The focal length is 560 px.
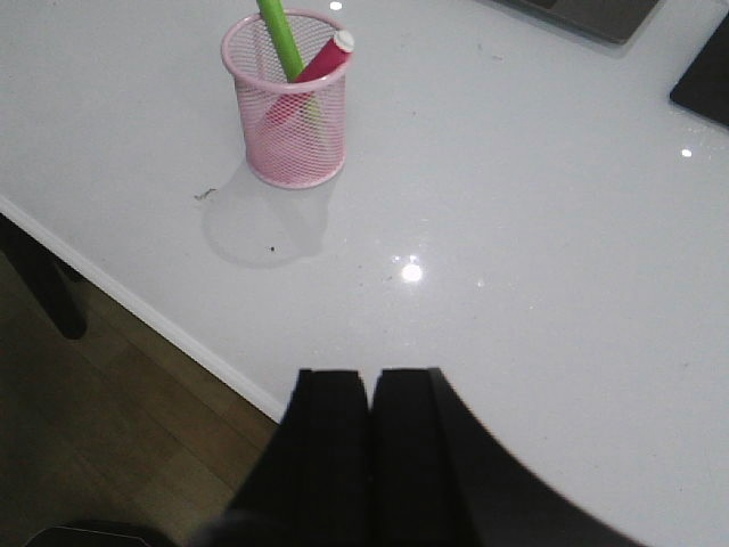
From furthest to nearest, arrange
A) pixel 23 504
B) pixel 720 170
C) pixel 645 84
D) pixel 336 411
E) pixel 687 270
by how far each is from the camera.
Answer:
pixel 23 504 → pixel 645 84 → pixel 720 170 → pixel 687 270 → pixel 336 411

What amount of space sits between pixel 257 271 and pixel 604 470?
9.90 inches

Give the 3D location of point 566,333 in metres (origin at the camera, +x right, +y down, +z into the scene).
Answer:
(0.138, 0.049, 0.377)

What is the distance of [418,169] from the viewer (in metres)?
0.457

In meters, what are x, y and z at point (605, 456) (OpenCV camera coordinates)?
(0.144, 0.115, 0.333)

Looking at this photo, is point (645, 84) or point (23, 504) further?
point (23, 504)

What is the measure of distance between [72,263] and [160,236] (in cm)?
6.1

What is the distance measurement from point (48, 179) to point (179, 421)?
81.6 centimetres

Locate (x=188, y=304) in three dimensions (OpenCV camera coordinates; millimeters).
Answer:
(-116, 30, 379)

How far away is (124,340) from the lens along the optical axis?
1.239m

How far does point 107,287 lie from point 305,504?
1.153ft

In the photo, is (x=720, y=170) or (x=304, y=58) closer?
(x=304, y=58)

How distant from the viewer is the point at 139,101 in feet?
1.603

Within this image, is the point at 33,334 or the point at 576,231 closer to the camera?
the point at 576,231

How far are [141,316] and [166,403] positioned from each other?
34.16 inches

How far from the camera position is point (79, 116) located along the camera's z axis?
1.562 feet

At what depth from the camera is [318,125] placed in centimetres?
39.4

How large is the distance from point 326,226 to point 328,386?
0.320 m

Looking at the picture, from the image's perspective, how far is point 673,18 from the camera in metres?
0.590

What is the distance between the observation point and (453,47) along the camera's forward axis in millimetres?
548

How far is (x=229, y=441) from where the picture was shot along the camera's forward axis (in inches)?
44.22

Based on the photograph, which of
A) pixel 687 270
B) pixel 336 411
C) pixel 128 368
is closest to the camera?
pixel 336 411

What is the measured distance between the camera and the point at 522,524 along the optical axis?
0.229ft
